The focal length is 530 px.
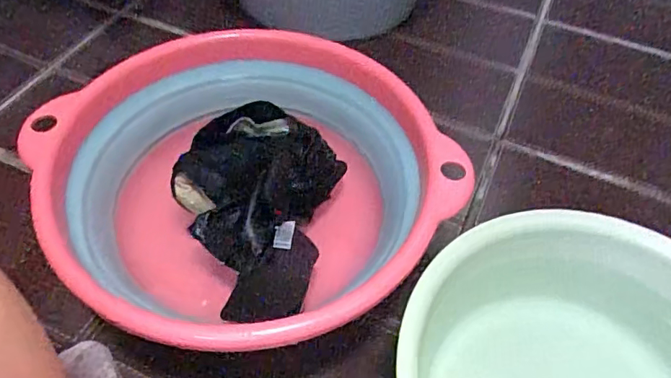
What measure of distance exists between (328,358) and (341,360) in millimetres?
13

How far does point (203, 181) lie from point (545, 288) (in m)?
0.332

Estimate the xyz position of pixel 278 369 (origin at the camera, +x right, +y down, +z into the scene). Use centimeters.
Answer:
(-5.3, 16.9, 49.6)

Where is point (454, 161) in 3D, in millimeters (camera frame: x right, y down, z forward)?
(108, -25, 483)

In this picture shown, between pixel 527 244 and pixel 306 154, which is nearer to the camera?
pixel 527 244

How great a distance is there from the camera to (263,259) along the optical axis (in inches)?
18.84

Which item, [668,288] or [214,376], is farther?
[214,376]

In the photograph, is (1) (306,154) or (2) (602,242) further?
(1) (306,154)

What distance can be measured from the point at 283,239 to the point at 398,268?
0.124 meters

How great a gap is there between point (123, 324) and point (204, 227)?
0.417 ft

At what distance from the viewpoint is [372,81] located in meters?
0.591

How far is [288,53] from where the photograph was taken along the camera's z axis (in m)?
0.606

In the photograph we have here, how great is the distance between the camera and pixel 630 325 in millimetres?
465

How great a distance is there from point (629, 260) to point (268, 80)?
410 millimetres

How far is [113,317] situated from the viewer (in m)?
0.379

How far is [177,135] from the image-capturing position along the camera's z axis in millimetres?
581

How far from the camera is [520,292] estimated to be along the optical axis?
0.489 metres

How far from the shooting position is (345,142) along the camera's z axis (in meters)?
0.603

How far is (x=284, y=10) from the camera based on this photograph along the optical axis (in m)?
0.794

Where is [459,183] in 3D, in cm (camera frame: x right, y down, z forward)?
(10.9, -0.5, 46.7)

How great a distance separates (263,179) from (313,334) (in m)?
0.179
